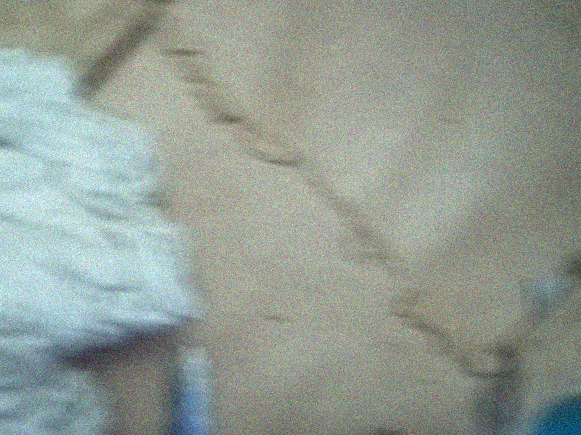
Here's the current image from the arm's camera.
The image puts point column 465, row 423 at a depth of 5 in.
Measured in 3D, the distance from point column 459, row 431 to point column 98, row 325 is 3 in.
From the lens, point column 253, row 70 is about 5 in away.
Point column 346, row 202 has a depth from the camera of 5 in.
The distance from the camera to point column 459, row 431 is 5 in.
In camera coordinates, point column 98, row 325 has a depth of 4 in.
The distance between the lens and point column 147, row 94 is 5 in.
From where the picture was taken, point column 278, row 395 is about 5 in away.
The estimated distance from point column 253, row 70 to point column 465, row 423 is 3 in.
